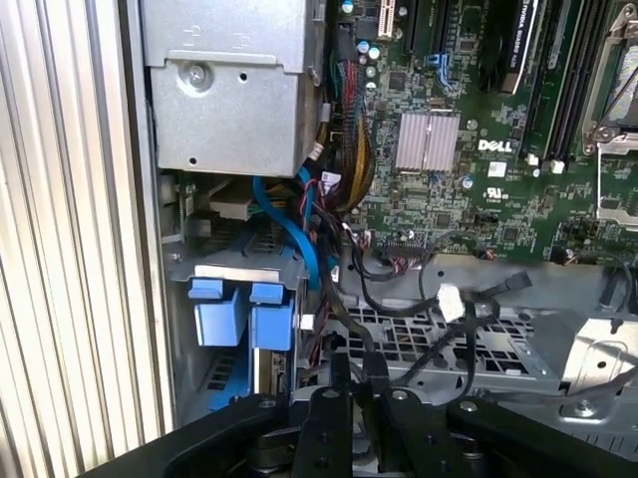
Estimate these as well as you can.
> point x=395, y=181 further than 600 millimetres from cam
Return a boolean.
False
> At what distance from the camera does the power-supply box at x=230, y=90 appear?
Approximately 165 millimetres
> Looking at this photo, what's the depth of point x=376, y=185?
Approximately 319 millimetres
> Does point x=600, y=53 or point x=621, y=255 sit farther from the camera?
Point x=621, y=255
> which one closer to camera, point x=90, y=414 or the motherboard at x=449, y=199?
Point x=90, y=414
